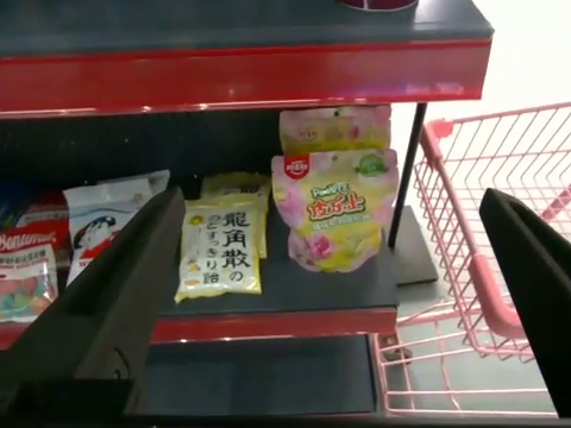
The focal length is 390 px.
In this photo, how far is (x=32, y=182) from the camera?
771 mm

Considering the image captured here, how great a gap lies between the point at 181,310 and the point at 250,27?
43.8cm

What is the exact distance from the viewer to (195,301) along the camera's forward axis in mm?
597

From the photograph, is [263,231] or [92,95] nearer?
[92,95]

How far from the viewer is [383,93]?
10.74 inches

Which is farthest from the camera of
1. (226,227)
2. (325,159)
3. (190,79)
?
(226,227)

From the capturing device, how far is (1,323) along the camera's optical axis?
599mm

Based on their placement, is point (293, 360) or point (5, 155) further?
point (293, 360)

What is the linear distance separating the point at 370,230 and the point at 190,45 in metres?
0.38

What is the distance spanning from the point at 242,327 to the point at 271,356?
375mm

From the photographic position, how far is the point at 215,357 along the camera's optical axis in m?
0.93

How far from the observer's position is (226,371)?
2.989ft

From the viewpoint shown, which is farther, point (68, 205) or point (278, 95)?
point (68, 205)

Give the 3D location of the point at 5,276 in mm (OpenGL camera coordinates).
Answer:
(-431, -97, -624)

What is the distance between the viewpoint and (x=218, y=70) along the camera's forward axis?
0.885ft

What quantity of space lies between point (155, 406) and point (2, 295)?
428mm

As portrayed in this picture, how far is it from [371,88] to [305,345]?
0.78 m

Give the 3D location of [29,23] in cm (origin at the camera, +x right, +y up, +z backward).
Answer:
(-19.2, 14.4, -30.4)

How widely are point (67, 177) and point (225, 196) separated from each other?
0.32 meters

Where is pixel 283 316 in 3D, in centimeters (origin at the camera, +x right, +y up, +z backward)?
(-0.2, -15.1, -57.9)

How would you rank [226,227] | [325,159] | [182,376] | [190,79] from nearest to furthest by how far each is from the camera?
[190,79] < [325,159] < [226,227] < [182,376]

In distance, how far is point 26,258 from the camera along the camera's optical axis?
2.066 feet

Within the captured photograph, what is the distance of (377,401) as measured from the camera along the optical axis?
850 millimetres
